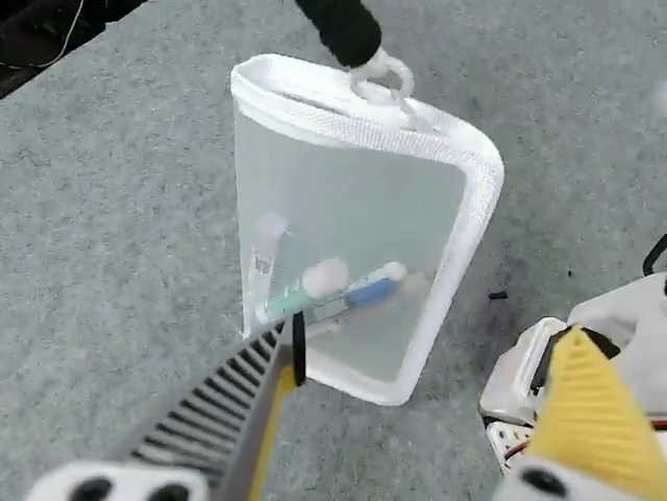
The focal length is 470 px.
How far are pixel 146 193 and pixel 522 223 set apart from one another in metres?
0.325

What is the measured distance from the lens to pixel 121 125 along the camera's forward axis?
17.59 inches

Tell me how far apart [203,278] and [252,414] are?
301 mm

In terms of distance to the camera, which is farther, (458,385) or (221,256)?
(221,256)

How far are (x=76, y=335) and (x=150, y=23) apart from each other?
1.111 ft

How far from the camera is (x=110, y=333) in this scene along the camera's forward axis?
1.181ft

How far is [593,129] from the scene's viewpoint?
44.7cm

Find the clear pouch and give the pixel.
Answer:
[348,224]

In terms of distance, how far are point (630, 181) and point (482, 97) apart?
152 mm

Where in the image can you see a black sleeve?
[340, 27]

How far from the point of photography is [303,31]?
50.5cm

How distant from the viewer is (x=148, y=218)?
40.4cm

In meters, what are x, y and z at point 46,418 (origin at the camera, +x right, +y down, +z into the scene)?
(-0.194, 0.122, 0.333)

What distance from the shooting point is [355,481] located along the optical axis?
31.8cm

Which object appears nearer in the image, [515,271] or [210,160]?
[515,271]

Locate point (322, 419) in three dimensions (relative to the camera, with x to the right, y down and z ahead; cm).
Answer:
(0.0, 12.3, 33.5)

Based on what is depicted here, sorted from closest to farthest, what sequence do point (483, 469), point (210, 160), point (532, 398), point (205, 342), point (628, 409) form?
point (628, 409)
point (532, 398)
point (483, 469)
point (205, 342)
point (210, 160)

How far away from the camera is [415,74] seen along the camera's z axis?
47.7cm

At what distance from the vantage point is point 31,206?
0.408 meters
